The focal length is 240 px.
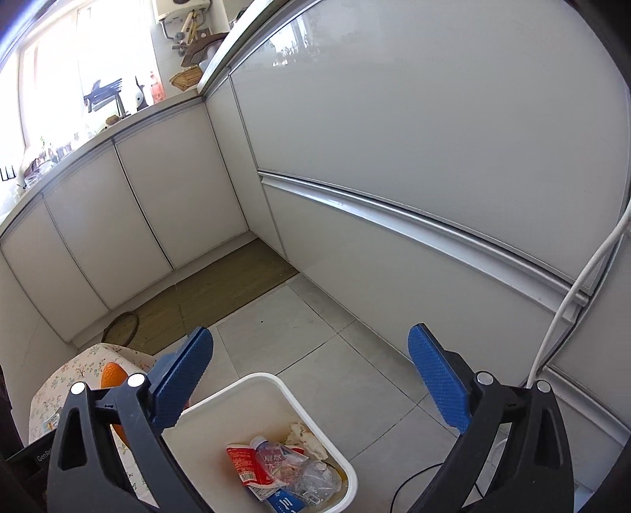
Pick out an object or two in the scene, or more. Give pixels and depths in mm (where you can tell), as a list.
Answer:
- cable (568,300)
- floor (316,336): 664 mm
- bin (276,399): 321 mm

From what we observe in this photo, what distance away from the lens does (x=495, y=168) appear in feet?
0.512

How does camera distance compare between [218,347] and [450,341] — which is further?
[218,347]

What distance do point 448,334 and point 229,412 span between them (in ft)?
1.144

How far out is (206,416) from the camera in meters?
0.282

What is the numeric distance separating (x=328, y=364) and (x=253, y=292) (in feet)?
1.365

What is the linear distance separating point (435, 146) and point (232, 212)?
3.157 ft

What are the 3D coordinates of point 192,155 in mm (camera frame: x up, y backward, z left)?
(425, -828, 476)

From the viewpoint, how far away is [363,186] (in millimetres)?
327

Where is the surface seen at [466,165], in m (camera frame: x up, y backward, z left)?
(0.090, -0.182, -0.146)

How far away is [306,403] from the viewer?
50.9 centimetres

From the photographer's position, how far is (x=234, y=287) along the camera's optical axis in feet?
3.017

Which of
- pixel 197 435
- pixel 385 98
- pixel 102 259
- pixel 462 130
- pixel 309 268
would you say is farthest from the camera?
pixel 102 259

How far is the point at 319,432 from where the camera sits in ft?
0.748

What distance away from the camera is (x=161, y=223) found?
866 millimetres

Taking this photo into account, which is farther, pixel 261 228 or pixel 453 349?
pixel 261 228

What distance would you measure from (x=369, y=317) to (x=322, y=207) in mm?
257

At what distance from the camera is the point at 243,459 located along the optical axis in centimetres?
28.7
